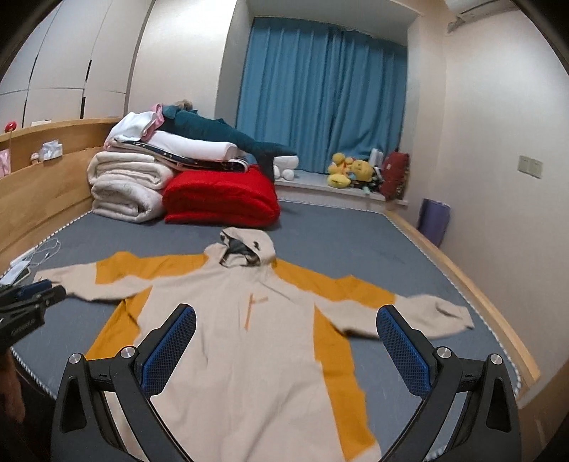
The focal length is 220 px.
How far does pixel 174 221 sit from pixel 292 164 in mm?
916

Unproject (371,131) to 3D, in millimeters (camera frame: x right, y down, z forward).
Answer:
(898, -1151, 1953)

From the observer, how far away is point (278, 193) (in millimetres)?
1535

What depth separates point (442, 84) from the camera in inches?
41.01

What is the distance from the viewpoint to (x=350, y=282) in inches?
27.09

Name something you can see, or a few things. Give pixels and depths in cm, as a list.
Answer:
- blue curtain [320, 96]: 181.1 cm

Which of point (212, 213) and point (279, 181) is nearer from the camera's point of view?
point (212, 213)

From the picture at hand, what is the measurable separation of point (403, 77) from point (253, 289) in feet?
8.180

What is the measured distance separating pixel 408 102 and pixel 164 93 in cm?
194.9

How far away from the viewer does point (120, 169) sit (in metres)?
0.924

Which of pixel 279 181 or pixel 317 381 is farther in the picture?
pixel 279 181

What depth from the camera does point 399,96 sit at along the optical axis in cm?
169.0

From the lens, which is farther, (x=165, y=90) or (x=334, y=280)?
(x=165, y=90)

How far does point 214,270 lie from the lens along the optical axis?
2.236ft

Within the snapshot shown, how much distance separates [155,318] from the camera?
451mm

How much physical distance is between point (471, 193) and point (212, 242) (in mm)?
1548

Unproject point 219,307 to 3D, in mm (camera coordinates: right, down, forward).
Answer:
(-177, 177, 555)

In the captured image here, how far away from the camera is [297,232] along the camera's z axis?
42.91 inches
